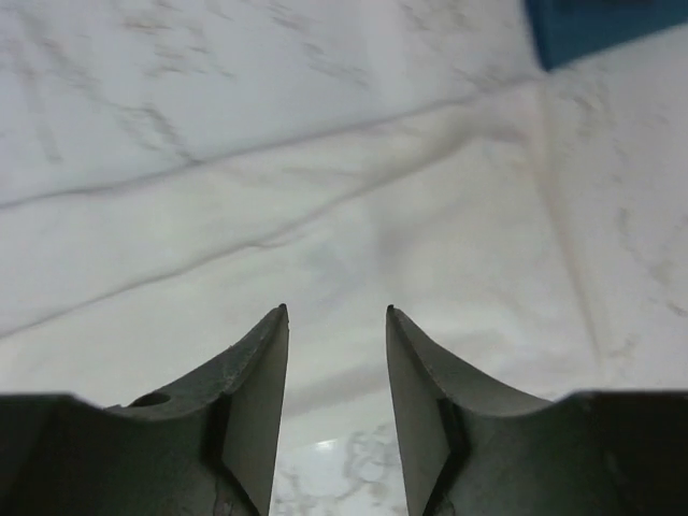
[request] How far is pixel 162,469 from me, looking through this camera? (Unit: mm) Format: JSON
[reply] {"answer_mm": 52}
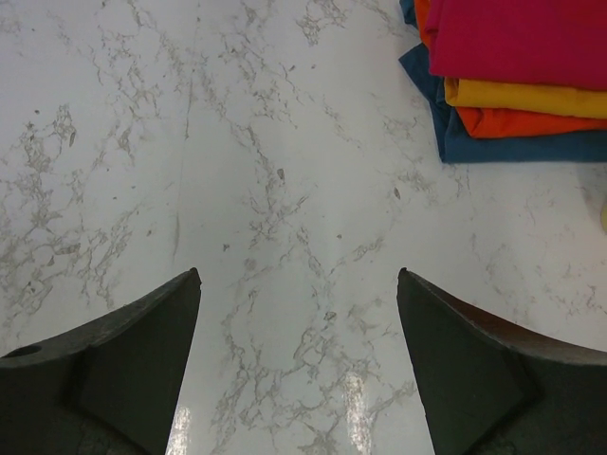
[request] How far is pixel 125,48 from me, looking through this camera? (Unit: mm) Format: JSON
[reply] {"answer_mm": 471}
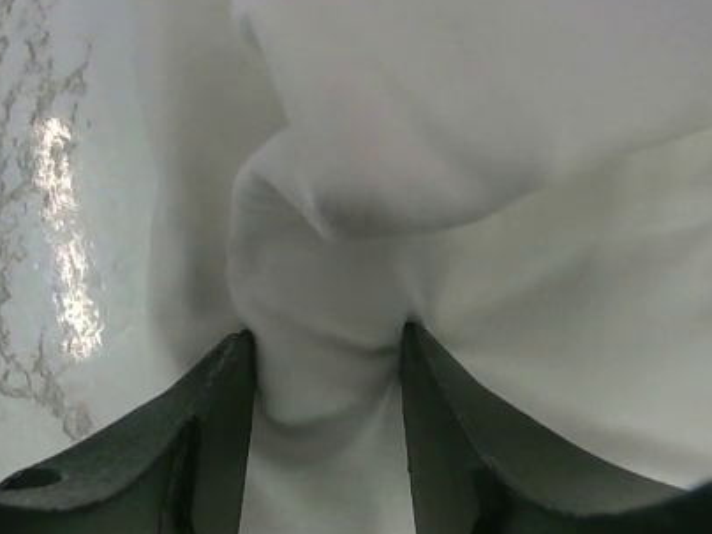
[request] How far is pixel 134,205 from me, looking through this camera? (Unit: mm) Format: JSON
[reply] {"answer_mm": 140}
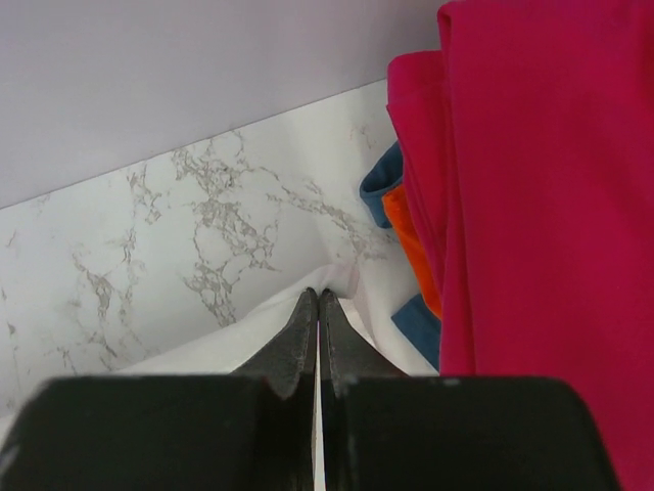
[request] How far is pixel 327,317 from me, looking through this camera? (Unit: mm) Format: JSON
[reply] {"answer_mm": 116}
